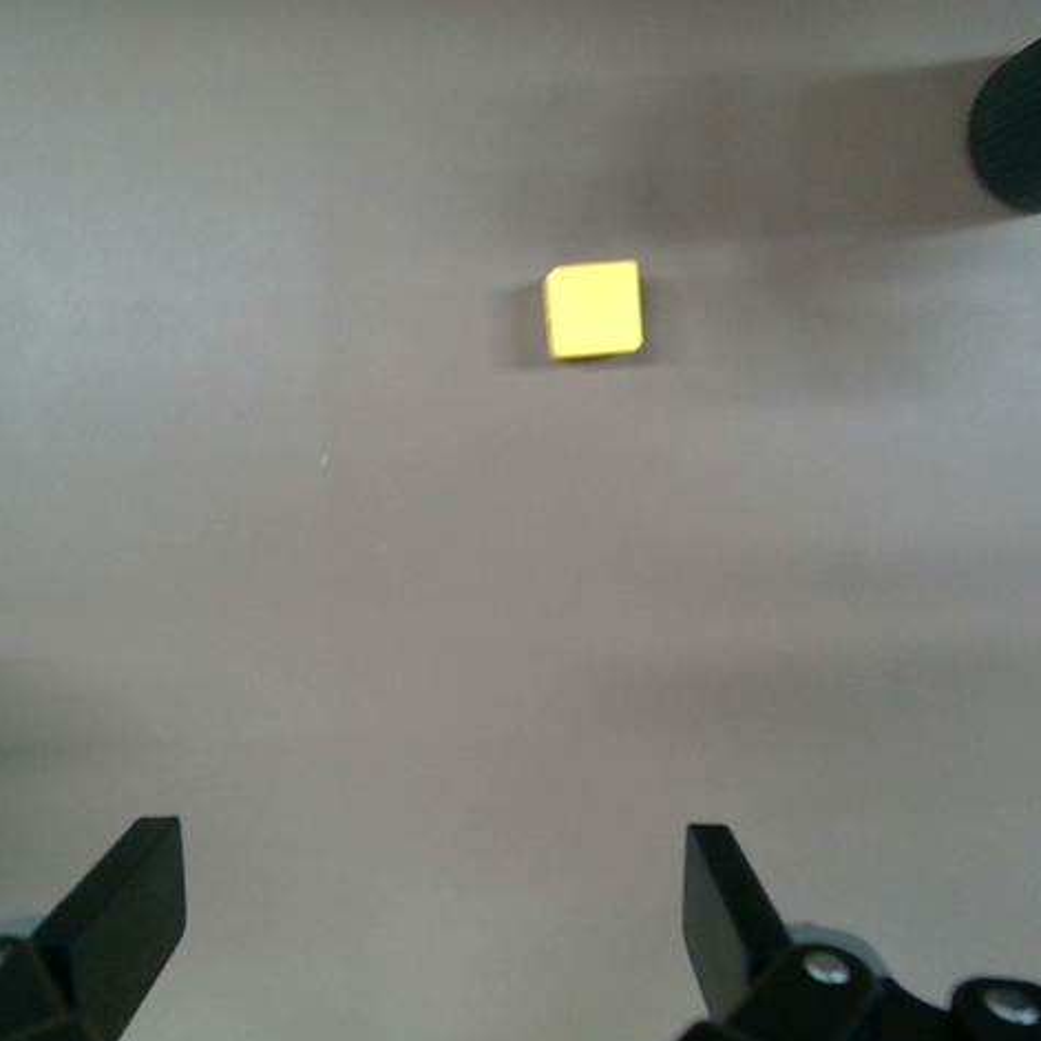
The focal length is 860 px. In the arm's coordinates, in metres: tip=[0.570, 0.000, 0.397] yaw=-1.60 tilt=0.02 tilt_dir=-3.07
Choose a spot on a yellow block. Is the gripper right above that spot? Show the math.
Yellow block: at (589, 297)
Going straight down, the gripper lands at: (474, 539)
Error right in the picture ≈ 0.068 m
Error up in the picture ≈ 0.146 m
Picture right, in the arm's axes = (cos(yaw), sin(yaw)) = (cos(-1.60), sin(-1.60)) = (-0.029, -1.000)
Picture up, in the arm's axes = (-sin(yaw), cos(yaw)) = (1.000, -0.029)
Move = error right × picture right + error up × picture up = 0.068 × (-0.029, -1.000) + 0.146 × (1.000, -0.029) = (0.144, -0.072) m
New position = tip + move = (0.570, 0.000) + (0.144, -0.072) = (0.714, -0.072) m
Distance to move = √(0.144² + (-0.072)²) = 0.161 m
Lined up (within 0.02 m)? 0.161 ≥ 0.02, so no
